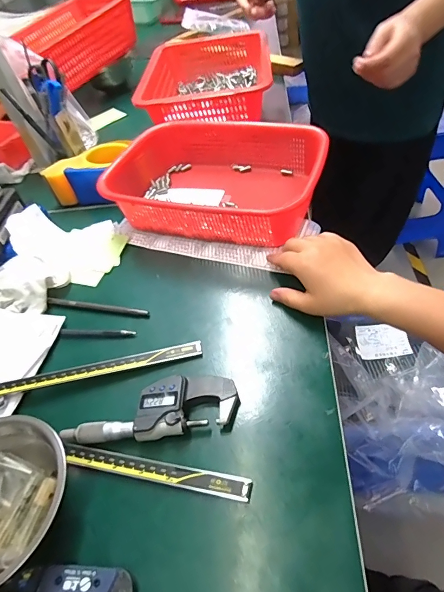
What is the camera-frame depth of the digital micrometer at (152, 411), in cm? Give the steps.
Edges: (59, 432), (240, 401)
Physical span across the view ≈ 17.2 cm
Span in the image = √((240 − 59)² + (432 − 401)²) = 184 px
Focal length ≈ 380 px
Depth = focal length × physical span / span in the image = 380 × 17.2 / 184 = 35.5 cm
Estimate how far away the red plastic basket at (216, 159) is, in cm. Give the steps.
Edges: (102, 174), (313, 195)
Physical span across the view ≈ 30.1 cm
Span in the image = √((313 − 102)² + (195 − 174)²) = 212 px
Depth = focal length × physical span / span in the image = 380 × 30.1 / 212 = 54.0 cm
